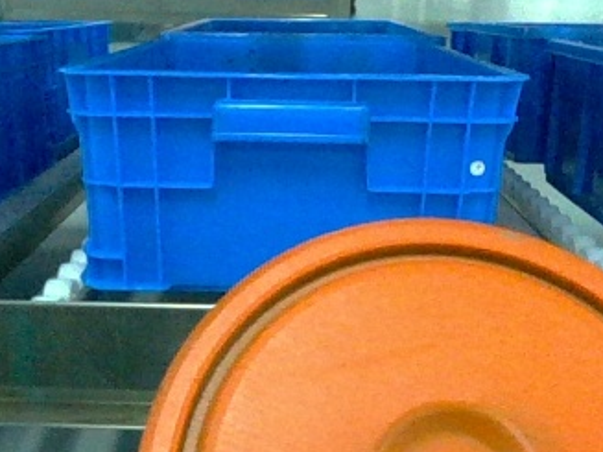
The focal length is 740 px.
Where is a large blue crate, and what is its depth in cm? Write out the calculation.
Location: (233, 148)
Endpoints: (85, 161), (500, 161)
Size in pixels = 500 - 85 = 415 px
Actual size: about 29.1 cm
Depth = focal length * actual size / size in pixels = 740 * 29.1 / 415 = 51.9 cm
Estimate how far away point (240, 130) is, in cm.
49.2
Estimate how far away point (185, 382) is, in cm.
6.9
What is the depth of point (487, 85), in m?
0.490
